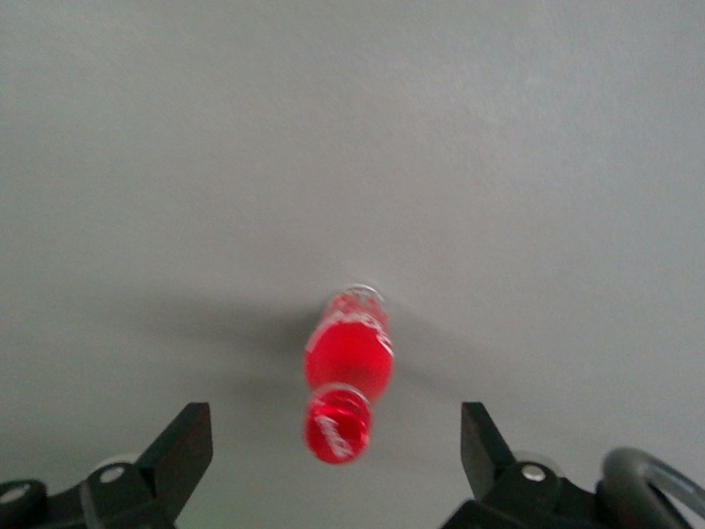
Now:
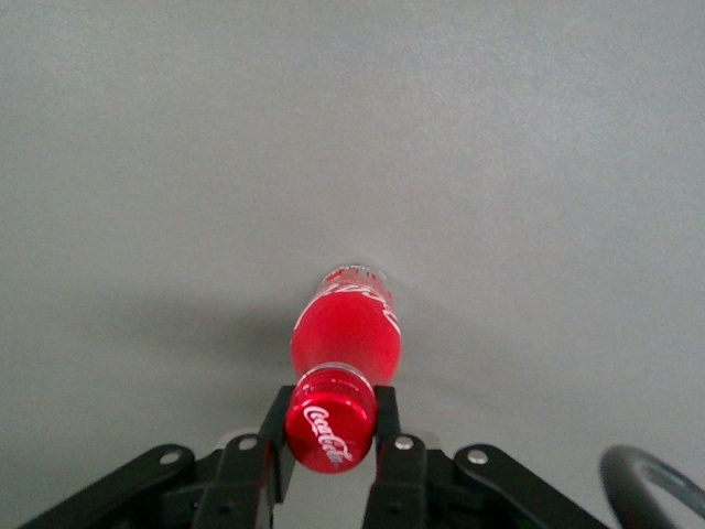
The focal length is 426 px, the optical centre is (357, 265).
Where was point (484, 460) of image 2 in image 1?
on the gripper
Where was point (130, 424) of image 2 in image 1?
[155, 424]
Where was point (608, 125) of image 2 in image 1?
[560, 166]
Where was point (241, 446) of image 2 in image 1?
on the gripper
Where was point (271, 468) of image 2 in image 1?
on the gripper
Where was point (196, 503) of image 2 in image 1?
on the gripper
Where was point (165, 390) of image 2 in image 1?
[185, 395]
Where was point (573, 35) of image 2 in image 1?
[529, 92]
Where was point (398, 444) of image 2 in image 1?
on the gripper
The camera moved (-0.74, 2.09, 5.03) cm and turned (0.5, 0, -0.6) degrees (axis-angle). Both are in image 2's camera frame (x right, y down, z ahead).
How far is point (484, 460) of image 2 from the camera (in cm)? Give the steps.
In image 1: it moves with the camera, so can't triangulate
Depth ≈ 9.9 cm
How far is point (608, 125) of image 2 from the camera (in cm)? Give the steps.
In image 1: (560, 166)
Lens distortion: small
Without the rotation = (560, 166) rotated by (-0.5, 0, 0.6) degrees = (561, 172)
Shift in x = 561 − 608 = -47 px
Pixels from centre = 561 − 357 = 204 px
Depth = (focal length × move right − pixels from centre × move ahead) / shift = (426 × (-0.74) − 204 × 5.03) / (-47) = (-315.24 − 1026.12) / (-47) = -1341.36 / (-47) = 28.5 cm
